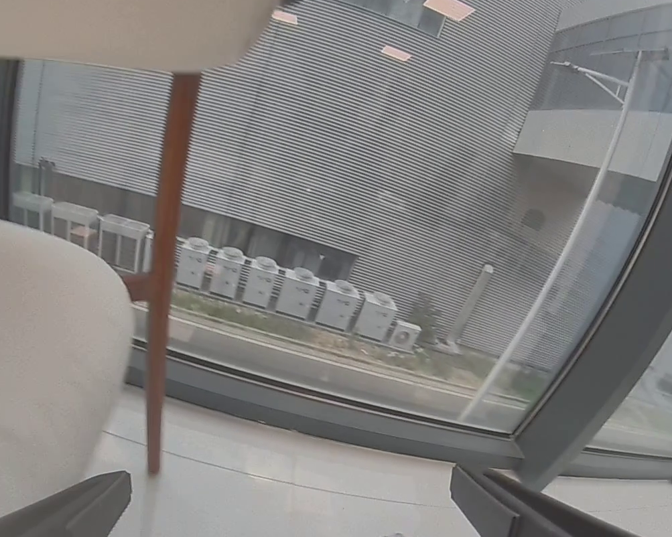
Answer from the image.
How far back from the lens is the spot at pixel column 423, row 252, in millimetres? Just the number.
681
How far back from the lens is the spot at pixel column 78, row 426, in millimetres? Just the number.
128
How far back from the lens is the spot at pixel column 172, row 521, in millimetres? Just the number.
414
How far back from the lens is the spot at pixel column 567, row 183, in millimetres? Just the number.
645
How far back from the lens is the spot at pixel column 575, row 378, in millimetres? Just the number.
759
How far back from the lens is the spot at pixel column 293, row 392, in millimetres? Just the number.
741
